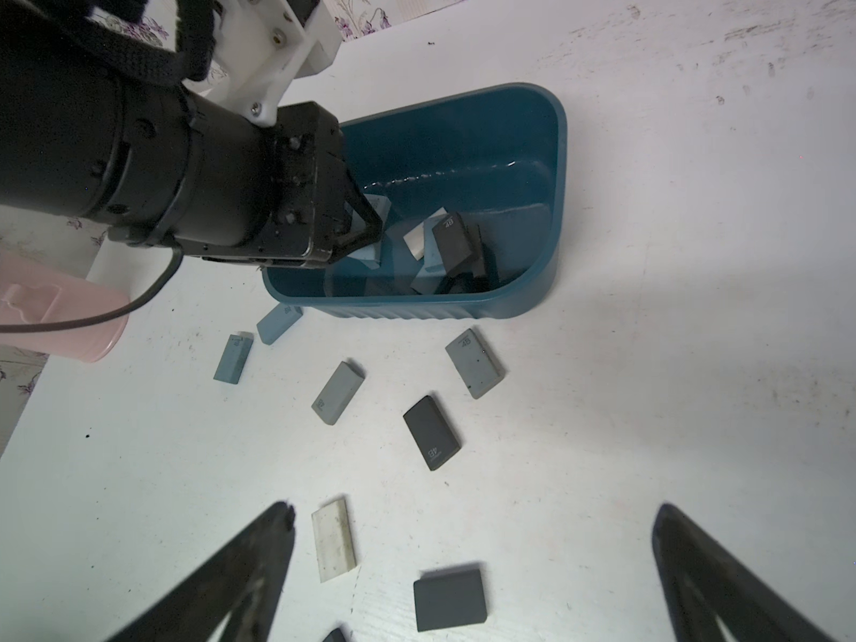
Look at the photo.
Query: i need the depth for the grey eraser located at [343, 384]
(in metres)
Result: 0.304 m.
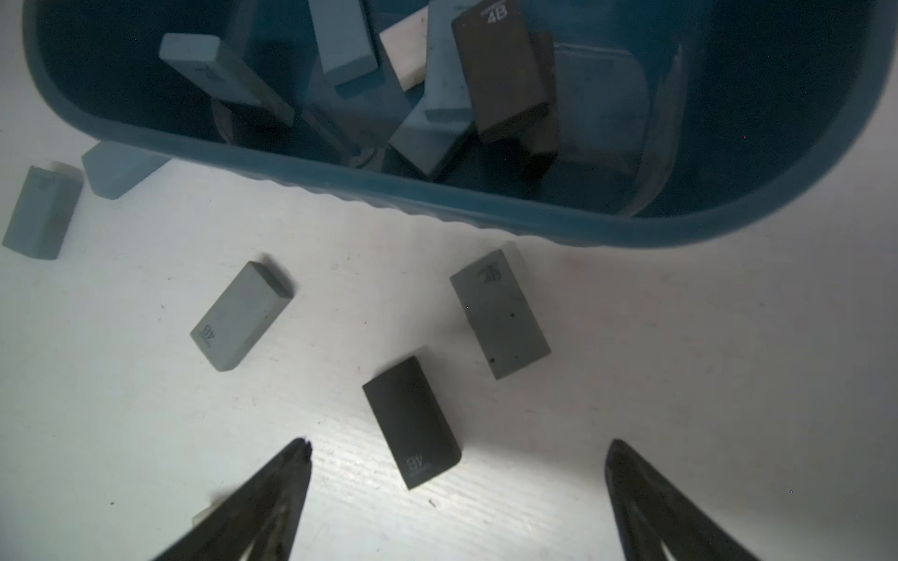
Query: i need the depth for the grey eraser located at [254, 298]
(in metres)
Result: 0.148 m.
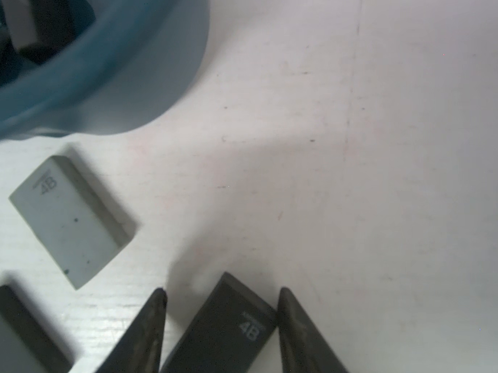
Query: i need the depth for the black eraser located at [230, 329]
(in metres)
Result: 0.083 m.
